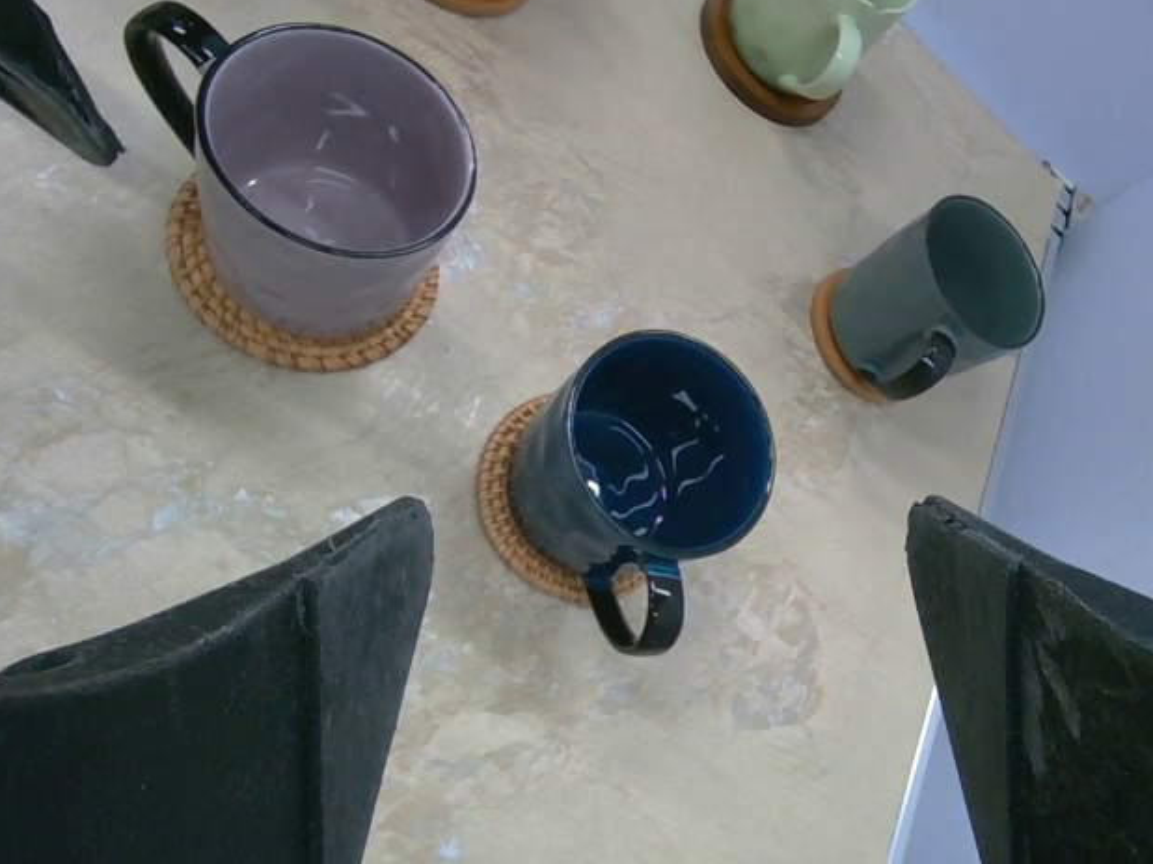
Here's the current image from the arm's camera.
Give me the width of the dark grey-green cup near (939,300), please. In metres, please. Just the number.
0.115
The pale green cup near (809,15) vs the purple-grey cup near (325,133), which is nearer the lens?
purple-grey cup
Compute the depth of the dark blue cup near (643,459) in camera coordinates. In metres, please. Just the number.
0.381
